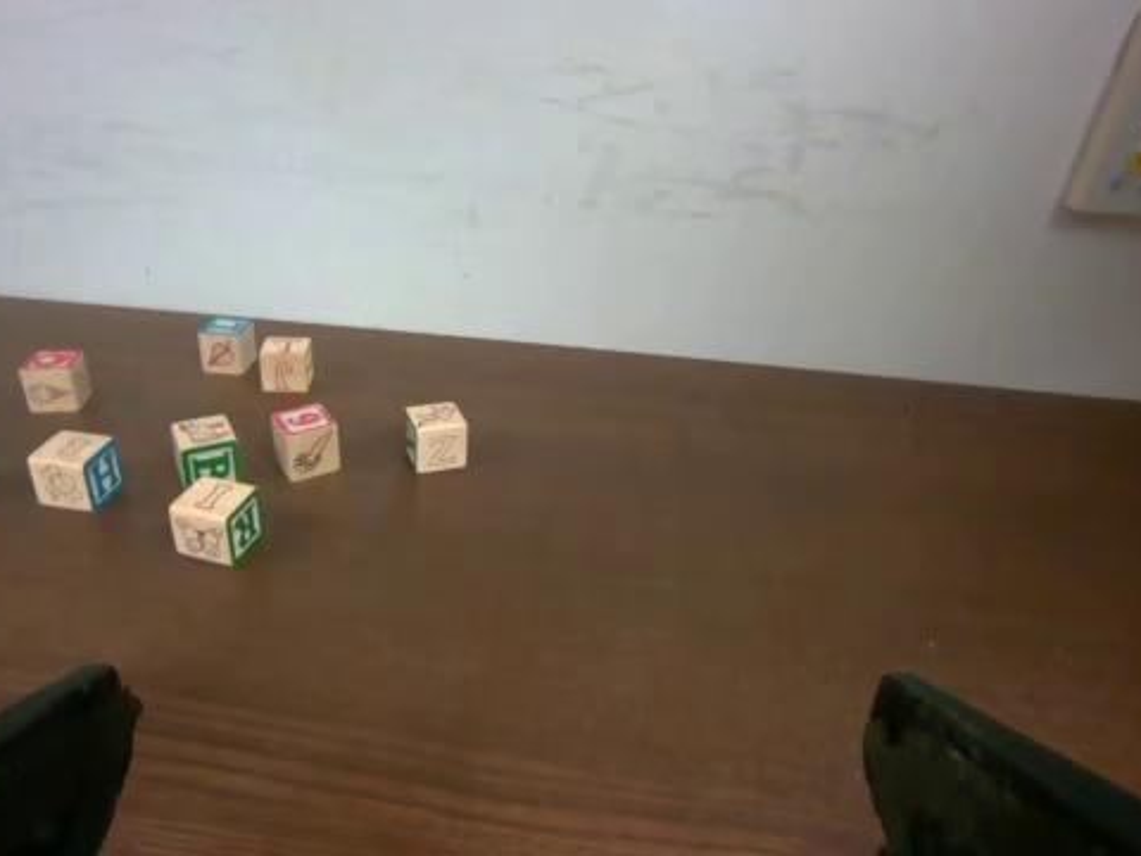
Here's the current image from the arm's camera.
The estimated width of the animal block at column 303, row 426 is 3 centimeters.
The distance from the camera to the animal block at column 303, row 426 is 43 centimeters.
